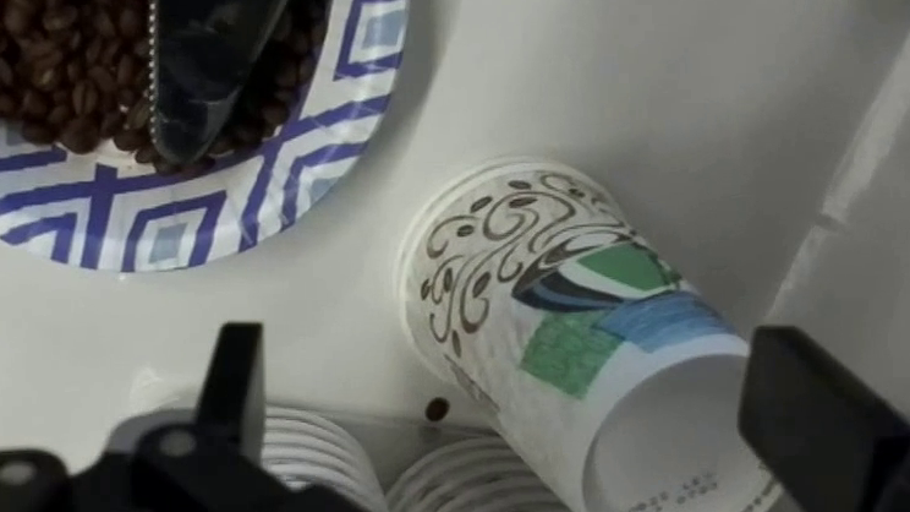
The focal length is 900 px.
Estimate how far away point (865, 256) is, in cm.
36.0
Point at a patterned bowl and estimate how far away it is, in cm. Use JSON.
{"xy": [83, 208], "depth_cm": 26.4}
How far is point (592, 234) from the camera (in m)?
0.260
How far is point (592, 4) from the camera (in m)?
0.298
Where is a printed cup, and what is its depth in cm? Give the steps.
Pixel: (555, 321)
Opposite edges: (510, 444), (680, 277)
Apparent size = √((680 − 510)² + (444 − 277)²) = 238 px
Actual size ≈ 6.4 cm
Depth = focal length × actual size ÷ apparent size = 900 × 6.4 ÷ 238 = 24.2 cm
